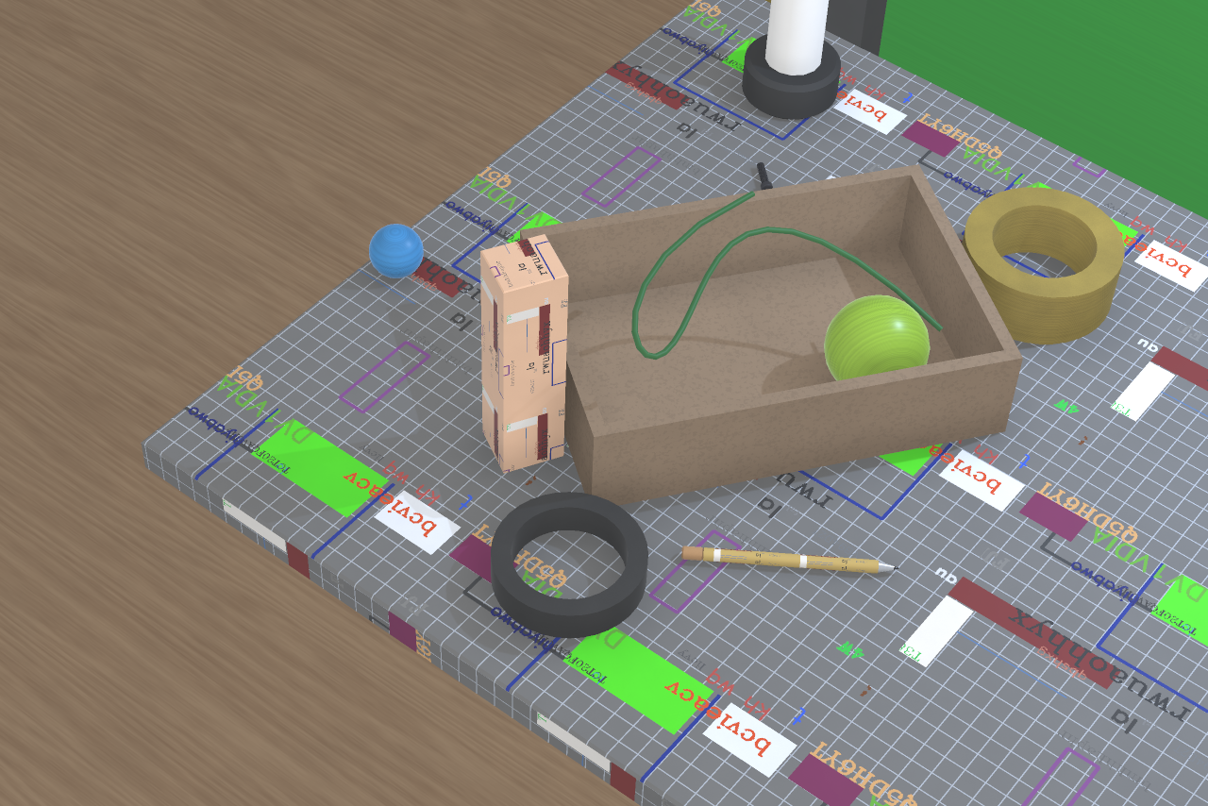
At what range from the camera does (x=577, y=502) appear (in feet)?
4.982

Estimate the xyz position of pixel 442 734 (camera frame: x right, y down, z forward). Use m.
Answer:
(-0.174, 0.356, 2.468)

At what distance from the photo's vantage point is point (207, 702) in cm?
248.6

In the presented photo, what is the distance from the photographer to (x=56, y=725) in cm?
246.1

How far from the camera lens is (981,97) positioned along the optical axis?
2.278m

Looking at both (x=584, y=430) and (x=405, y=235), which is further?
(x=405, y=235)

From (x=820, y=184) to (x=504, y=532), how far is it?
0.366m

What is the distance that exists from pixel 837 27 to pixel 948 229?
4.622 feet

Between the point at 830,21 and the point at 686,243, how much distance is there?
4.613 ft

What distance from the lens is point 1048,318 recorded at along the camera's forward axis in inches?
64.70

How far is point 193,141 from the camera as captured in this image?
3.095 metres

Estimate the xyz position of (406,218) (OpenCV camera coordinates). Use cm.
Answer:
(-25.9, -24.2, 300.7)

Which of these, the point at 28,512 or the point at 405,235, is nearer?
the point at 405,235

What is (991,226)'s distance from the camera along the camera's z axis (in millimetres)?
1675

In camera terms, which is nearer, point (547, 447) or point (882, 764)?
point (882, 764)

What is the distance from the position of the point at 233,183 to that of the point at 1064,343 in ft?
5.326

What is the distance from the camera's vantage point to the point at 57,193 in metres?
3.017
